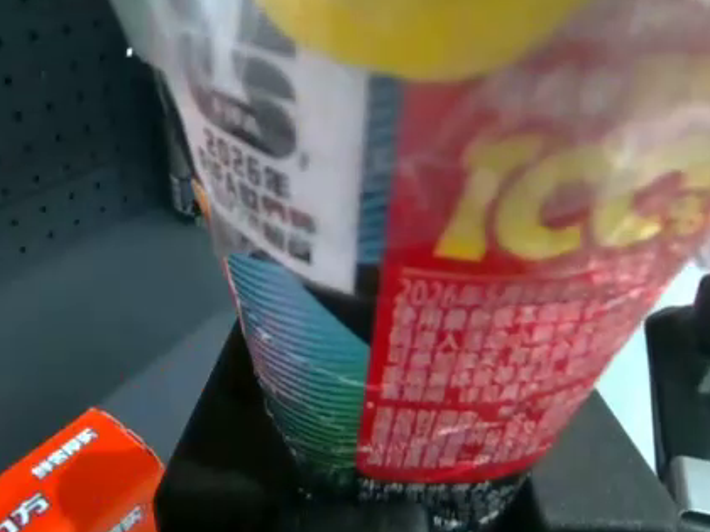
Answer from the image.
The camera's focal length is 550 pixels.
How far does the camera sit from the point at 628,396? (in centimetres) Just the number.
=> 53.8
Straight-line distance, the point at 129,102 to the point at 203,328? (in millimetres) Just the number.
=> 209
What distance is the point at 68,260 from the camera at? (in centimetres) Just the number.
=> 45.6
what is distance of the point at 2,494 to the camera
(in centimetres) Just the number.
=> 16.9
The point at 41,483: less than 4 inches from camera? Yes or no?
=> No
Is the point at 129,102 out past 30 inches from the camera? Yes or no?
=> No
